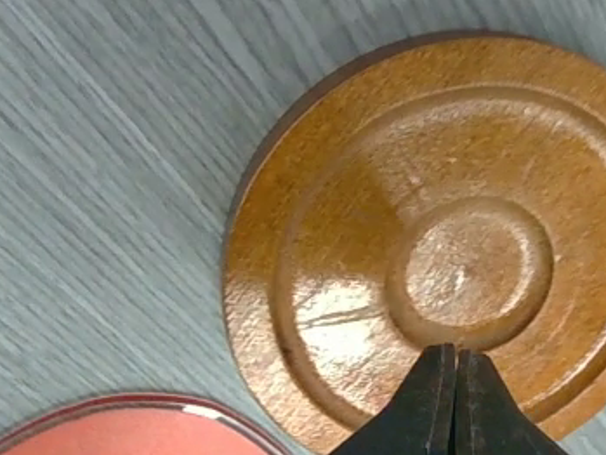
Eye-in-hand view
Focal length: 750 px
distance camera the surface at (x=237, y=72)
A) 15.3 centimetres
B) 8.2 centimetres
C) 28.5 centimetres
A)
does the camera sit more than 25 centimetres from the surface at (x=424, y=299)
A) No
B) Yes
A)
I'd like to know the distance between the surface at (x=424, y=299) and the surface at (x=237, y=72).
A) 6.2 centimetres
B) 10.8 centimetres
C) 18.8 centimetres
A)
Tell me if the surface at (x=301, y=344) is beyond 30 centimetres from the camera.
A) Yes
B) No
B)
What's the z-distance of the surface at (x=257, y=188) from the camera?
A) 15.3 centimetres
B) 10.4 centimetres
A)
The surface at (x=556, y=11) — depth?
A) 15.4 centimetres
B) 7.5 centimetres
A)
Not the pixel distance, the real one: how far is the surface at (x=556, y=11) from the surface at (x=245, y=11)?
A) 9.6 centimetres
B) 6.4 centimetres
B)
Depth reading at the surface at (x=245, y=11)?
A) 28.3 centimetres
B) 7.8 centimetres
C) 14.9 centimetres
C)
